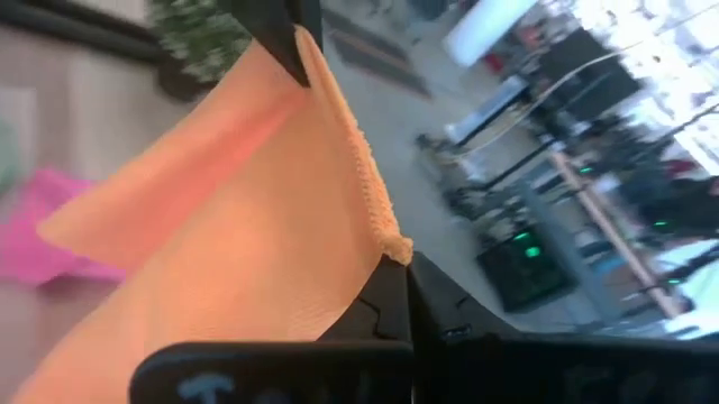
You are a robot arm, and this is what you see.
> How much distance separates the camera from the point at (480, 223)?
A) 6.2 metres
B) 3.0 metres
B
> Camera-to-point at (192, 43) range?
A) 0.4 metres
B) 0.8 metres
A
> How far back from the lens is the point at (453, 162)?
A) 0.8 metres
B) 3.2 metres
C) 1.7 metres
B
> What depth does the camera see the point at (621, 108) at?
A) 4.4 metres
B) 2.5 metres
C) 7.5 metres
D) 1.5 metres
B
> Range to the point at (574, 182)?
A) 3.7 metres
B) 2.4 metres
B
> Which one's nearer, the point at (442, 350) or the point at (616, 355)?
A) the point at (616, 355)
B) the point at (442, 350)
A
